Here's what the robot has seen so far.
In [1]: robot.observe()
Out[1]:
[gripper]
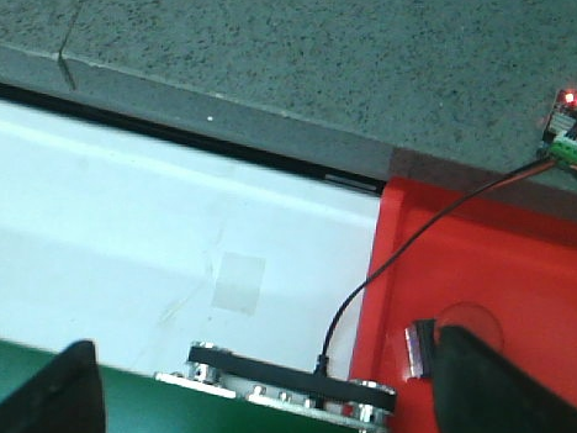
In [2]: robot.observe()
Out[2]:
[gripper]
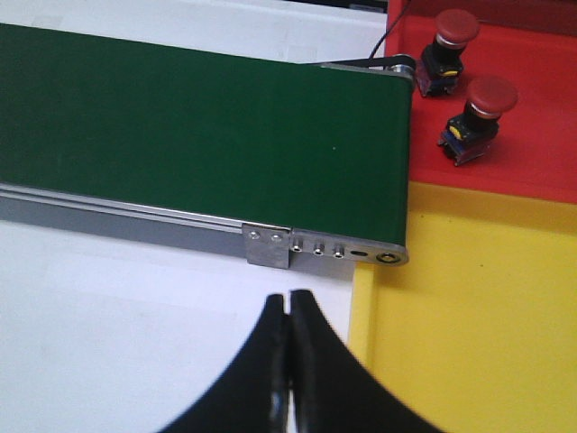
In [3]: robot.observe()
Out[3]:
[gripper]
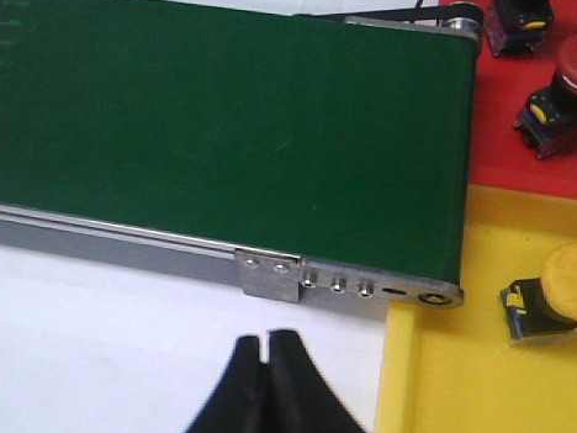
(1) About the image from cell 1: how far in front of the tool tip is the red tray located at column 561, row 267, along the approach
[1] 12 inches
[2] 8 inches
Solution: 1
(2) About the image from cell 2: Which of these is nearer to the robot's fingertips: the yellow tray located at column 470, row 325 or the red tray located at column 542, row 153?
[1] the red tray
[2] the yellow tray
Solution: 2
